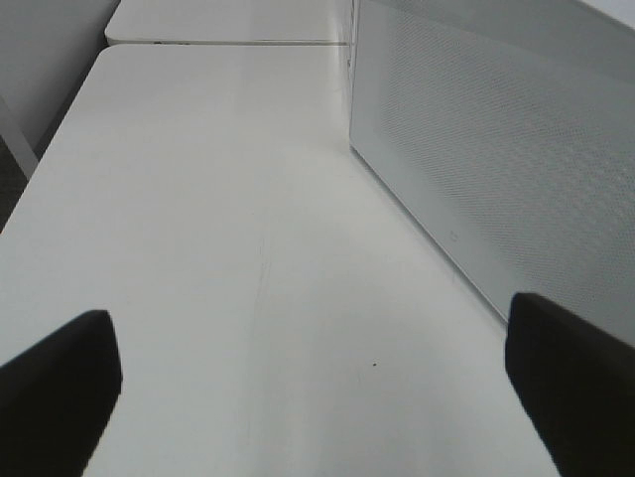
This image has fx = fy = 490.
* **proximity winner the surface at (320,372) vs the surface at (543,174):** The surface at (543,174)
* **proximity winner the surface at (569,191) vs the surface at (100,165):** The surface at (569,191)
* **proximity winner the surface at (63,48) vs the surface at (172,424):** The surface at (172,424)
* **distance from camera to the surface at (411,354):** 378 mm
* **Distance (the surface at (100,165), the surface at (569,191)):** 449 mm
